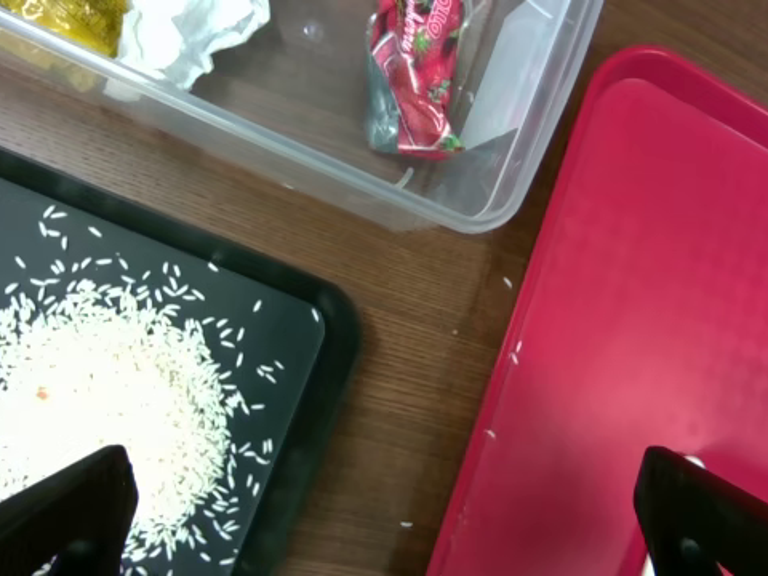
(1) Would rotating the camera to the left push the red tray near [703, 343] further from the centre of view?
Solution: yes
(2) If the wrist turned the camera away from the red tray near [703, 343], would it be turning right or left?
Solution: left
